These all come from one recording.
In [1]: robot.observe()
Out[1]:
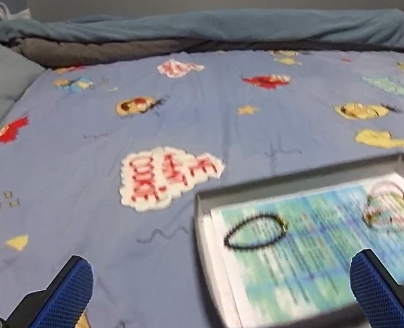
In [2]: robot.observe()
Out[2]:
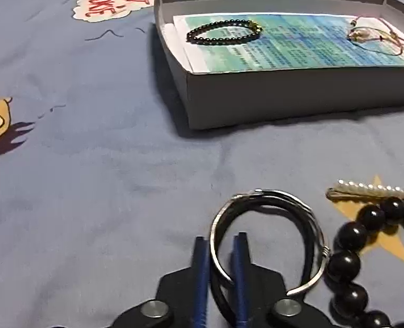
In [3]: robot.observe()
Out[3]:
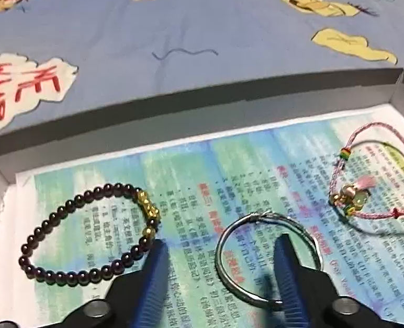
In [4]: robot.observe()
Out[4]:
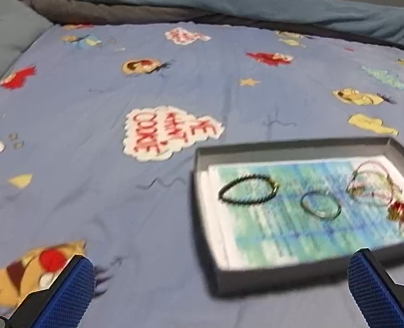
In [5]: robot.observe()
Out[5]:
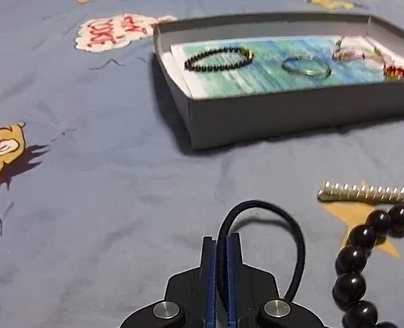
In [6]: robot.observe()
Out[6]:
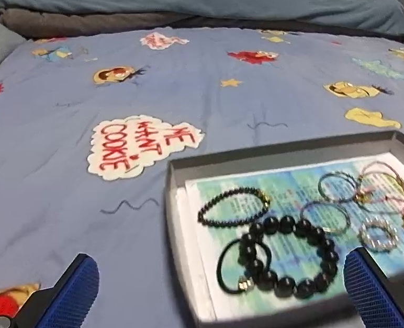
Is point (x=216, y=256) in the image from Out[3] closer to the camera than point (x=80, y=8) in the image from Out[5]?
yes

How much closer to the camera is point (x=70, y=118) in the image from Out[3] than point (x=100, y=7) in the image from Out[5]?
359 millimeters

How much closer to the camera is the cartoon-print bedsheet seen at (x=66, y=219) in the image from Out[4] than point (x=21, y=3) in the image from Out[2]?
53 millimeters

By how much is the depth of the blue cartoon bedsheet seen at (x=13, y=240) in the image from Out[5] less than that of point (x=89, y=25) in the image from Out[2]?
163 millimeters

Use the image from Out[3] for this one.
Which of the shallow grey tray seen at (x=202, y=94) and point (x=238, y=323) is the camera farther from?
the shallow grey tray seen at (x=202, y=94)

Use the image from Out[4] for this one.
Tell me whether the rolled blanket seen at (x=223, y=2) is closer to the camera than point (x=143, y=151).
no

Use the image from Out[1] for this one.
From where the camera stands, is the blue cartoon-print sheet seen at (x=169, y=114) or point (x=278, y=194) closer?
point (x=278, y=194)

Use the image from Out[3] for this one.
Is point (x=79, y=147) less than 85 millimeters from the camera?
no

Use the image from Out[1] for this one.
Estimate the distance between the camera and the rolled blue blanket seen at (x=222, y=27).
1140 millimeters

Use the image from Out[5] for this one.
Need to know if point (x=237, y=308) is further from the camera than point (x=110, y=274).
no

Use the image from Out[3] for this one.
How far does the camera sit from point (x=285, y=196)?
164 millimeters

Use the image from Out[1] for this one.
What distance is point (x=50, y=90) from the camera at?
839 millimeters

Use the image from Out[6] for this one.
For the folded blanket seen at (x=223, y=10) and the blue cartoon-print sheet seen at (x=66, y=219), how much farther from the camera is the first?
788 millimeters

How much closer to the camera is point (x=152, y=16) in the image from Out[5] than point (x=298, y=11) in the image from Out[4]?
680 millimeters

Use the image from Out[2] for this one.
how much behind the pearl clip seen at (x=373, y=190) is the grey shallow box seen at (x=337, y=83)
33 millimeters

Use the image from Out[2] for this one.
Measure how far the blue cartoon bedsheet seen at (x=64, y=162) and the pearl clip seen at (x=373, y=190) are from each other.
154 millimeters

